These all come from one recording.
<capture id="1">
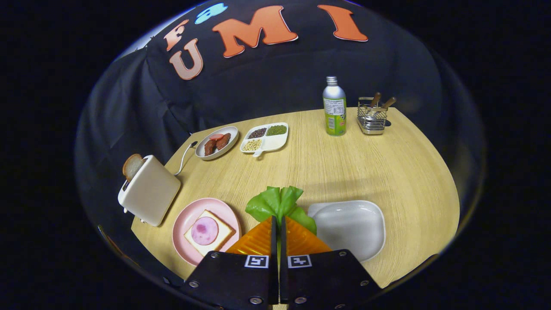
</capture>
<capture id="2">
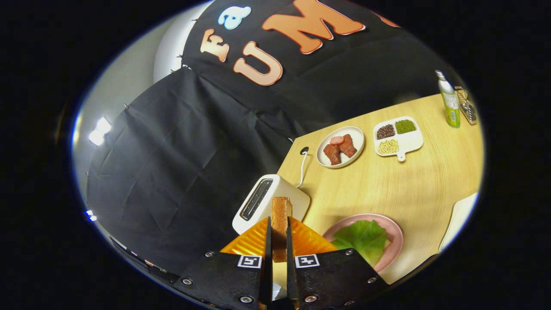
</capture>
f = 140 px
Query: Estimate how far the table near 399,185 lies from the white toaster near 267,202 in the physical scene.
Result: 0.335 meters
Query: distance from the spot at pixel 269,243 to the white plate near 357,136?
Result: 0.509 meters
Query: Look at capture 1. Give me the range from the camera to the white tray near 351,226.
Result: 0.202 meters
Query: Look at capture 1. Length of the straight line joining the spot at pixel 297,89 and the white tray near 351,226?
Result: 0.657 meters
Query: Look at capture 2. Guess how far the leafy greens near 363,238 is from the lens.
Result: 0.211 meters
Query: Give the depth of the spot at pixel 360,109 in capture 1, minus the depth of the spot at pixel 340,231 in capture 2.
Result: 0.099 meters
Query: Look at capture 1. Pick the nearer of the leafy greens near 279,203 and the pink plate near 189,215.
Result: The leafy greens
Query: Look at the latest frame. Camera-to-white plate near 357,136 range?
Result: 0.463 meters
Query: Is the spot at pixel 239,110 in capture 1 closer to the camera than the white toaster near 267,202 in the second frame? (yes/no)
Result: No
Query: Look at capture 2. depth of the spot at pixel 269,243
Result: 0.089 meters
